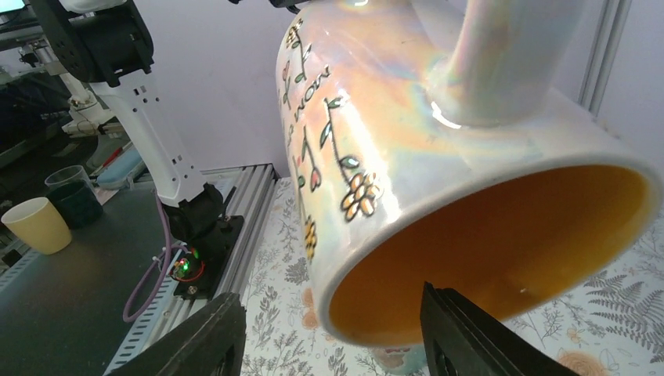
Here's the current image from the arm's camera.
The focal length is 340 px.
Query: Please tell me the depth of the point at 645,128 as seen from the camera. (Unit: cm) Round it.
Result: 59 cm
Query: which one is more distant the point at 347,182 or the point at 291,45
Result: the point at 291,45
Query: How far are the point at 640,34 and the point at 37,168 from each other, in cm? Round it.
Result: 366 cm
Query: Need depth of the point at 640,34 from the camera. (Unit: cm) Round it.
Result: 57 cm
